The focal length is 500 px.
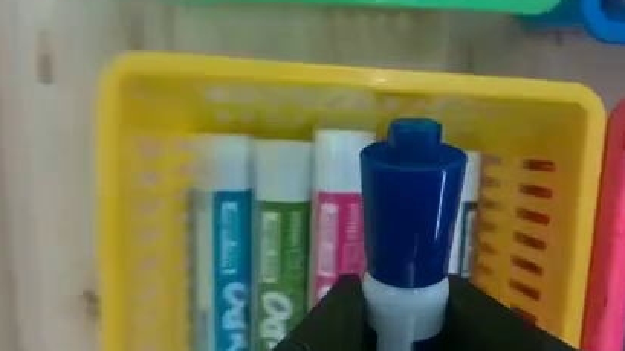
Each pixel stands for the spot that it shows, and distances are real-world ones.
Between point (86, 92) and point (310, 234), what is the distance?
7.9 cm

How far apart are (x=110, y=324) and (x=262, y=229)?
50mm

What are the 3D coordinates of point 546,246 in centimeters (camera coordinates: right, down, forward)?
(6.1, 1.9, 12.4)

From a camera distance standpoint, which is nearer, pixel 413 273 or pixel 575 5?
pixel 413 273

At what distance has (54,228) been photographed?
15.7 centimetres

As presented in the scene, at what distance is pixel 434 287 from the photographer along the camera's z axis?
0.276 ft

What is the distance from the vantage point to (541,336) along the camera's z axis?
0.07 m

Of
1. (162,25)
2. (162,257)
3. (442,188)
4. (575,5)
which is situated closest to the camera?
(442,188)

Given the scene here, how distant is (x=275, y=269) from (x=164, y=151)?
0.05 m

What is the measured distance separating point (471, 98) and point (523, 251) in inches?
1.92

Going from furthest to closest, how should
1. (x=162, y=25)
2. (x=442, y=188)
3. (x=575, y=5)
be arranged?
(x=162, y=25)
(x=575, y=5)
(x=442, y=188)

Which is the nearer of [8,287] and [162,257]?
[162,257]

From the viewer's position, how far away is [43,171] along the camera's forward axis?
15.5cm

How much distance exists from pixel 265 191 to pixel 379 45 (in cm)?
6.0

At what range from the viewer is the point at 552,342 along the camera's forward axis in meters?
0.07

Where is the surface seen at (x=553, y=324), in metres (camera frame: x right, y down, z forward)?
(0.061, 0.038, 0.118)

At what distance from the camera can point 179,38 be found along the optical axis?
155 millimetres

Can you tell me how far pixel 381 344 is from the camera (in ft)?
0.28

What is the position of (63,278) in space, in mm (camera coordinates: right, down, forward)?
(-77, 32, 158)

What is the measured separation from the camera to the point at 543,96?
107 millimetres

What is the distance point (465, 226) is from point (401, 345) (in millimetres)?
75

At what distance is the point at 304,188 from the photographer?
0.472ft

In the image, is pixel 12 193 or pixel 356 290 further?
pixel 12 193
